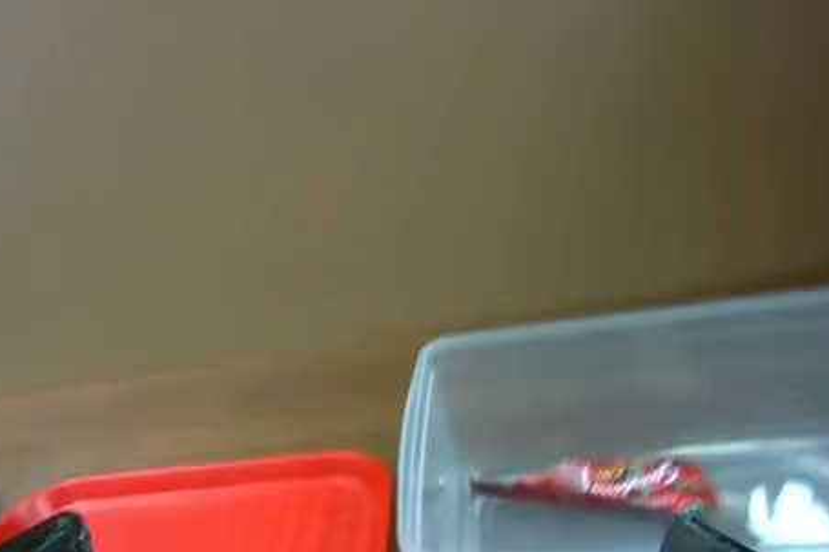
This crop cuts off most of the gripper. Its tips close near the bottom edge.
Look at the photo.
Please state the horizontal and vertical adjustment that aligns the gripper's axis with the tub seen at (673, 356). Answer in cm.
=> right 17.5 / down 9.1
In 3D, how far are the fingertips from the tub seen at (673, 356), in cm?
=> 31.1
